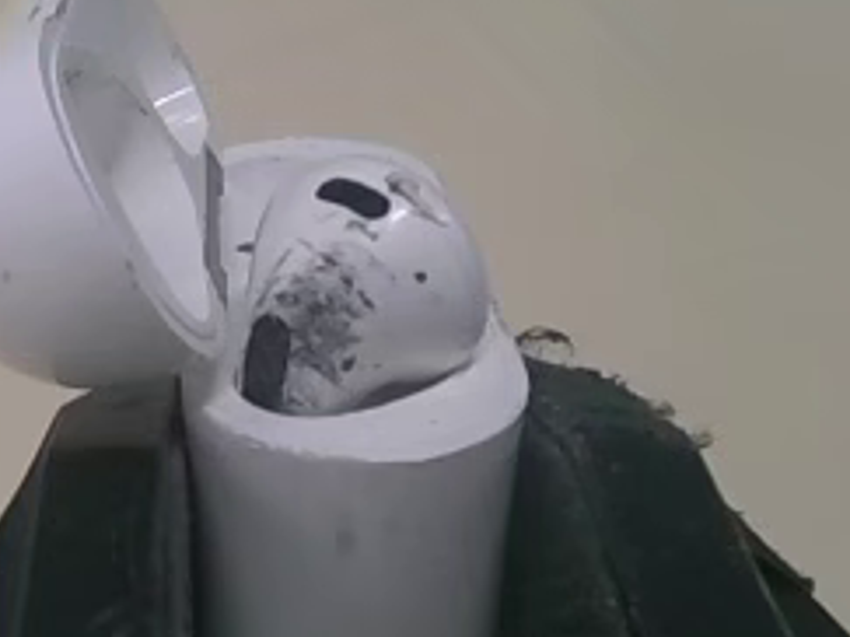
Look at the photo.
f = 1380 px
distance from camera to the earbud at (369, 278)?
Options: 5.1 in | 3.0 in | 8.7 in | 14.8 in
3.0 in
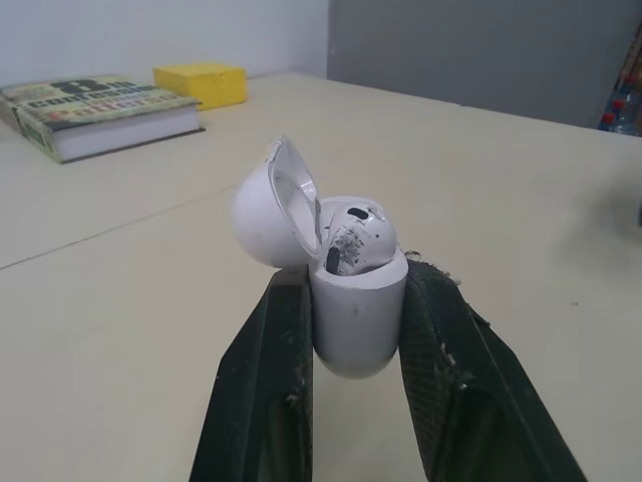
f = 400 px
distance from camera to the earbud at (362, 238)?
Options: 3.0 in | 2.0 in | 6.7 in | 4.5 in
3.0 in
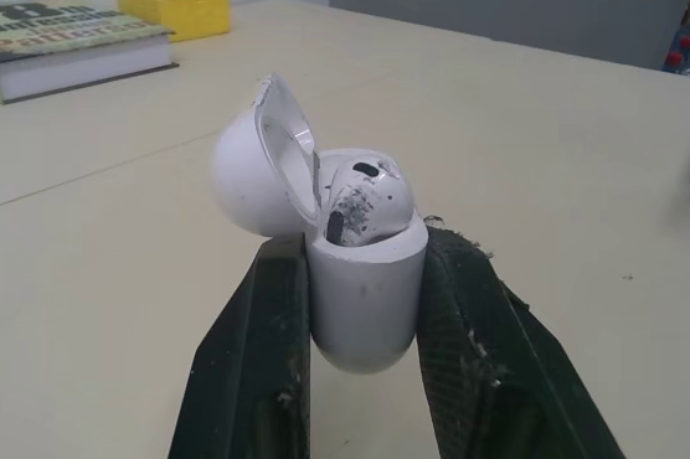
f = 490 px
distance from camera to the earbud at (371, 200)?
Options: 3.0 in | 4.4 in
3.0 in
